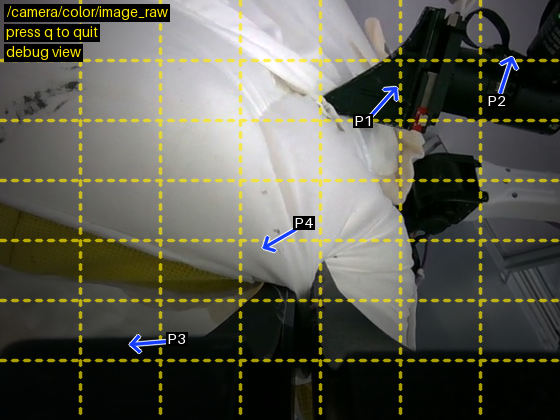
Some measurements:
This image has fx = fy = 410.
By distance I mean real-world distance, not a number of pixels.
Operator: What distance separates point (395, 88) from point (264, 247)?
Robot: Approximately 26.8 cm.
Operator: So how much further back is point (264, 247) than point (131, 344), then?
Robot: Approximately 9.5 cm.
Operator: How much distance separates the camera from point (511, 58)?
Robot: Approximately 32.7 cm.
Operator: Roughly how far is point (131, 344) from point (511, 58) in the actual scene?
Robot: Approximately 38.0 cm.
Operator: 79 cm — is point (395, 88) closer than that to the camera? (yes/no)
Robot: Yes.
